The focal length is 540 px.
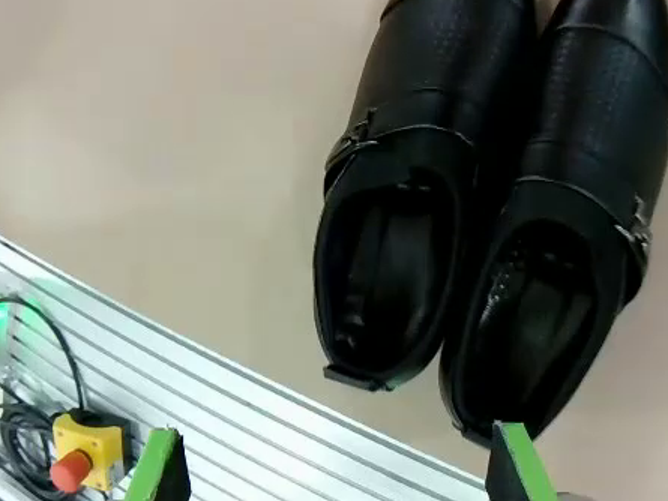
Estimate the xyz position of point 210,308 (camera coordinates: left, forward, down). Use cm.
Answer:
(8.5, 36.8, 3.9)

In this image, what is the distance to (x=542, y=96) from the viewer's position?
225 mm

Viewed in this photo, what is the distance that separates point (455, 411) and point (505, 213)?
8.7cm

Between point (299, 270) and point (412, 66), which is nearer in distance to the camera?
point (412, 66)

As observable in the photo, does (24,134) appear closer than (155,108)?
No

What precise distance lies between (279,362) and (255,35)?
0.217 meters

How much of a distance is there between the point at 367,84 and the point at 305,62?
8.0cm

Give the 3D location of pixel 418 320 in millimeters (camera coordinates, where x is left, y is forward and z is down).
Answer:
(-37, 233, 30)

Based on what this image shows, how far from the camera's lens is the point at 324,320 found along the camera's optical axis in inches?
9.68

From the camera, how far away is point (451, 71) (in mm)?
232

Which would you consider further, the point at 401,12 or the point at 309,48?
the point at 309,48

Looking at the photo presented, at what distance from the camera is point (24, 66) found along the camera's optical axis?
40.2 centimetres

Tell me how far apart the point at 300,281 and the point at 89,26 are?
264 mm

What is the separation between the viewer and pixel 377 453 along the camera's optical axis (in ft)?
1.613

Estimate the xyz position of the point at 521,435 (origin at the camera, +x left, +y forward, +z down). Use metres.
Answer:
(-0.046, 0.122, 0.044)

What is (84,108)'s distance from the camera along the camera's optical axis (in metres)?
0.385

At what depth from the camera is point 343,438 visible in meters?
0.502

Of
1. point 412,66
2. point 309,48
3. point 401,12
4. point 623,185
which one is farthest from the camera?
point 309,48

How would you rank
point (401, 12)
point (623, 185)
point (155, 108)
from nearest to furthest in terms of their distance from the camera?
point (623, 185)
point (401, 12)
point (155, 108)

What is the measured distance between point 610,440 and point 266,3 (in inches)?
13.87

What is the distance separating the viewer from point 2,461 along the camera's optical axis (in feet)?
2.199

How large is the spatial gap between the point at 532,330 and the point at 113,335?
0.494m

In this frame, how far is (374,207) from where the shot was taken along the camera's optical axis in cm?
24.3
